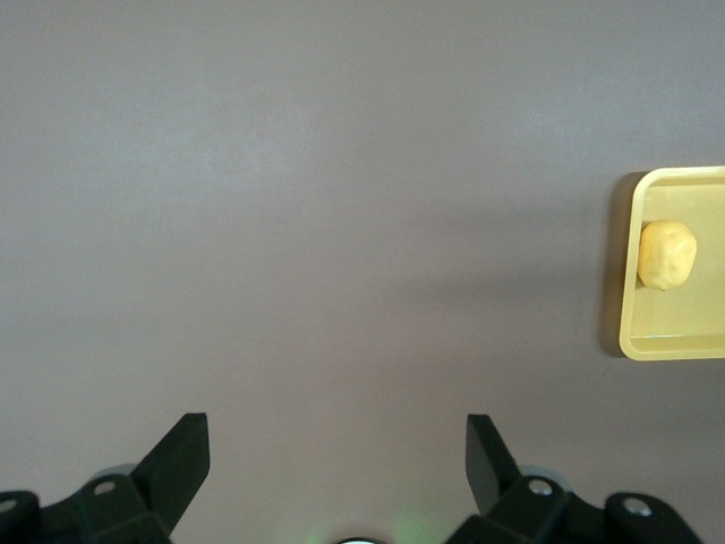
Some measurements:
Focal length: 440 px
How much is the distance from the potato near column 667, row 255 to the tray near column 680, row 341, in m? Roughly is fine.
0.15
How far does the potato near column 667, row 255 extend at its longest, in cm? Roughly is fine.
9
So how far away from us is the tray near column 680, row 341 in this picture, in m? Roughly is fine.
0.62
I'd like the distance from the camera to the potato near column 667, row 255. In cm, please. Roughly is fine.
56
